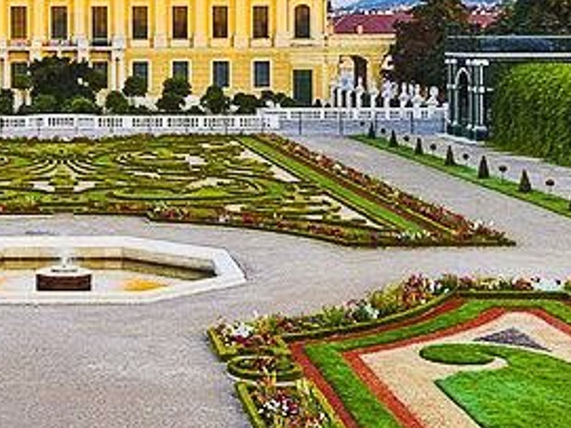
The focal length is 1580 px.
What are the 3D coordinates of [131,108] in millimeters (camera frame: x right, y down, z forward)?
(-6459, -4434, 66171)

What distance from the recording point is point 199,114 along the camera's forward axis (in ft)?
205

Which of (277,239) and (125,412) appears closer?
(125,412)

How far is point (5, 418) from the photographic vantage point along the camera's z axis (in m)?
15.6

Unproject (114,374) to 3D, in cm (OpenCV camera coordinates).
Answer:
(-193, 182, 1782)

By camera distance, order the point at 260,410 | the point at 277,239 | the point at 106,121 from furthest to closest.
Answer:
the point at 106,121
the point at 277,239
the point at 260,410

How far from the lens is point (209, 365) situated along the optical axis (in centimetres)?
1842

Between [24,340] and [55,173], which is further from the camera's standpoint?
[55,173]

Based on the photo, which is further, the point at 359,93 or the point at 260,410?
the point at 359,93

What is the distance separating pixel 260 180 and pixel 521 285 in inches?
678

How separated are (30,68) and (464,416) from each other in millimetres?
55557

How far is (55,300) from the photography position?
22217mm

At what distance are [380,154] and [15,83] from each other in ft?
93.7

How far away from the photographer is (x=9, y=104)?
6535 cm

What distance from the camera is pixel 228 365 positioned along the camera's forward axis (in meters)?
18.2

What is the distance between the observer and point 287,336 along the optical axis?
20.0 metres

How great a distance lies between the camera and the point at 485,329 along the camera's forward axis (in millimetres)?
21166

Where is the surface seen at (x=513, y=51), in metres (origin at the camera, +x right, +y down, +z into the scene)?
(7.81, -5.64, 56.48)

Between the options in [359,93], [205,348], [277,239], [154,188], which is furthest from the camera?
[359,93]

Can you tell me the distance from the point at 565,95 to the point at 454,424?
3309 cm

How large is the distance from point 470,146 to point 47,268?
1201 inches

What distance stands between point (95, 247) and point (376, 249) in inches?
201

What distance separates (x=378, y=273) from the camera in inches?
1020
